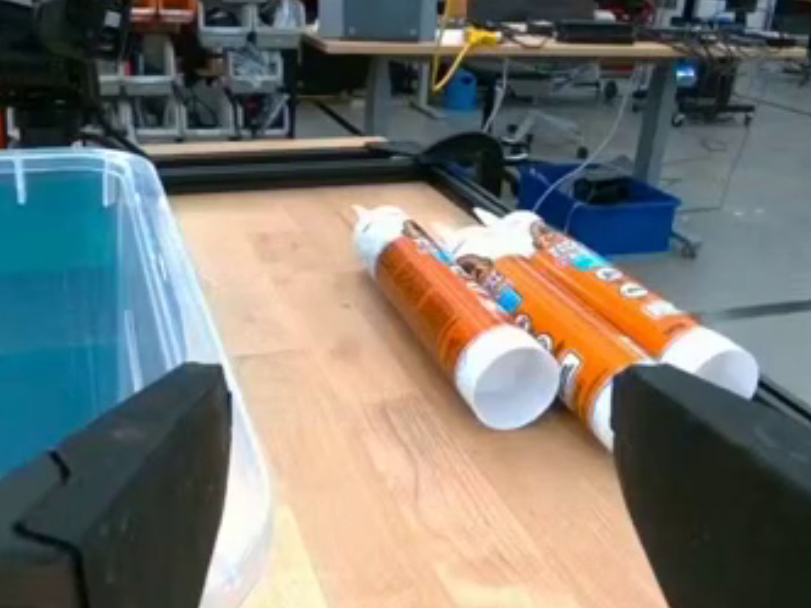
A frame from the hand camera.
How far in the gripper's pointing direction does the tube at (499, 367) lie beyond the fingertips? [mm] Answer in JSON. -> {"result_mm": 258}
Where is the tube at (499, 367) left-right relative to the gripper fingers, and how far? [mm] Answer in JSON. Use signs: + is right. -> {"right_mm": 69}
